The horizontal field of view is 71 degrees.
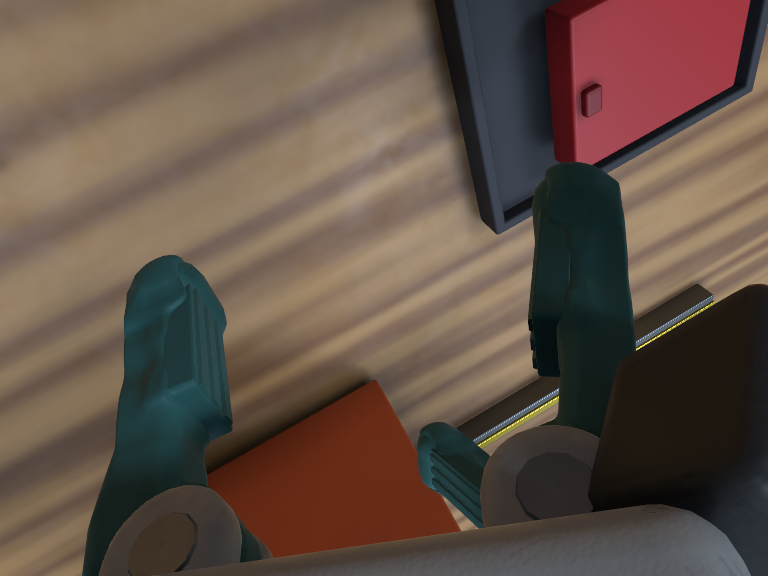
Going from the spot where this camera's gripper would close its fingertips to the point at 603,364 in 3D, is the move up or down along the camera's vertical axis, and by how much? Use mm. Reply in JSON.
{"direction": "down", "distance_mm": 20}

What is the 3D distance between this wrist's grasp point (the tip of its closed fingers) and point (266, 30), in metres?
0.175

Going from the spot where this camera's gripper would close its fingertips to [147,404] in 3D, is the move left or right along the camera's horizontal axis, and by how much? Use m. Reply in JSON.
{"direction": "left", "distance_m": 0.036}

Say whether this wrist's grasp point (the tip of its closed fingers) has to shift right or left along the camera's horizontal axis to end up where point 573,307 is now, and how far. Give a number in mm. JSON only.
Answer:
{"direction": "right", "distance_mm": 33}

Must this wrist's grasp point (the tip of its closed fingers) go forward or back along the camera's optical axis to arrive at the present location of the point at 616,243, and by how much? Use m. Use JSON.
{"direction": "back", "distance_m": 0.030}

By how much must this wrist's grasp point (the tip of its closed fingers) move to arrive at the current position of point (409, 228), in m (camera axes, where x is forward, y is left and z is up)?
(0.237, -0.021, 0.031)

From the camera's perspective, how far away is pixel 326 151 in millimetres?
300

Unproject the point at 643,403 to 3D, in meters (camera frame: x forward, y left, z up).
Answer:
(0.061, -0.029, -0.013)

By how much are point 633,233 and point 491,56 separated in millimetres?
252

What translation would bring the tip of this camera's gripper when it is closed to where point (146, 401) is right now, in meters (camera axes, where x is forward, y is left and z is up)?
(-0.030, 0.037, -0.028)

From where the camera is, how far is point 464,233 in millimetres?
385

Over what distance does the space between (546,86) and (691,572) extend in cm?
32.2

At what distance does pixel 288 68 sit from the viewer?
0.867 feet

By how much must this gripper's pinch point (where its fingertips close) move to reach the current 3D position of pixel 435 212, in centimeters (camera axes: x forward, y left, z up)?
(23.8, -3.8, 4.1)

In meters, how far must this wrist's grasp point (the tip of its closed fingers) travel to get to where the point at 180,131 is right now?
0.180

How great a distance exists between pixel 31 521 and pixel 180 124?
30.8 centimetres

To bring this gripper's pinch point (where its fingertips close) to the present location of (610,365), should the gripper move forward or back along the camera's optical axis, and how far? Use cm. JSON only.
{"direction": "back", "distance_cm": 4.7}

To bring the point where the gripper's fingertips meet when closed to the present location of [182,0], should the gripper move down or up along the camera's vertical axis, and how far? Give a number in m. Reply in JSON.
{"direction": "up", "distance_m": 0.113}

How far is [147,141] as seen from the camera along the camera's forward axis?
0.257 meters

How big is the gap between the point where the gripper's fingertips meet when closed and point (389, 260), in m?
0.248
